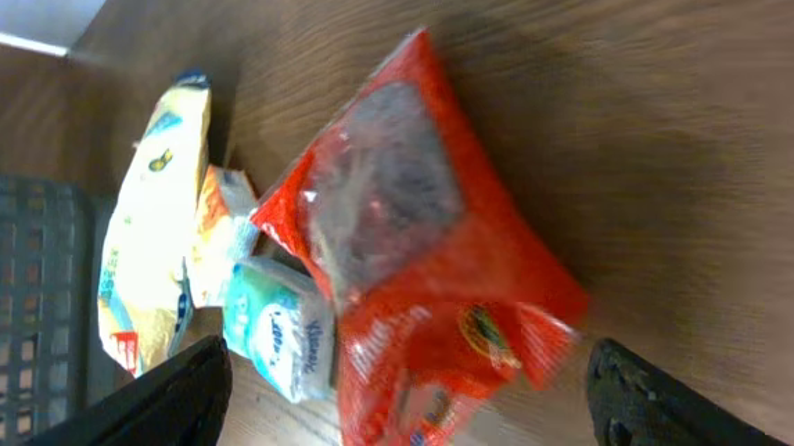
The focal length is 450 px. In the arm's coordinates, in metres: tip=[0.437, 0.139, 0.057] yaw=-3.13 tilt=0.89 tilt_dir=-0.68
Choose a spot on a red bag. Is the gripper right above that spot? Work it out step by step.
Red bag: at (455, 294)
Spot straight below the gripper: (499, 333)
Gap right in the image ≈ -0.003 m
Gap up in the image ≈ 0.011 m
Image right, in the arm's axes = (cos(yaw), sin(yaw)) = (cos(-3.13), sin(-3.13)) = (-1.000, -0.012)
Image up, in the arm's axes = (-sin(yaw), cos(yaw)) = (0.012, -1.000)
Move = gap right × image right + gap up × image up = -0.003 × (-1.000, -0.012) + 0.011 × (0.012, -1.000) = (0.003, -0.011) m
New position = tip + move = (0.437, 0.139) + (0.003, -0.011) = (0.440, 0.128) m
Distance to move = √(0.003² + (-0.011)²) = 0.011 m
Lined up (within 0.02 m)? 0.011 < 0.02, so yes
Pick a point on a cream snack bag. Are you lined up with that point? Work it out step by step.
Cream snack bag: at (223, 240)
Spot straight below the gripper: (499, 333)
Gap right in the image ≈ -0.181 m
Gap up in the image ≈ 0.023 m
Image right, in the arm's axes = (cos(yaw), sin(yaw)) = (cos(-3.13), sin(-3.13)) = (-1.000, -0.012)
Image up, in the arm's axes = (-sin(yaw), cos(yaw)) = (0.012, -1.000)
Move = gap right × image right + gap up × image up = -0.181 × (-1.000, -0.012) + 0.023 × (0.012, -1.000) = (0.181, -0.021) m
New position = tip + move = (0.437, 0.139) + (0.181, -0.021) = (0.618, 0.118) m
Distance to move = √(0.181² + (-0.021)²) = 0.182 m
Lined up (within 0.02 m)? 0.182 ≥ 0.02, so no
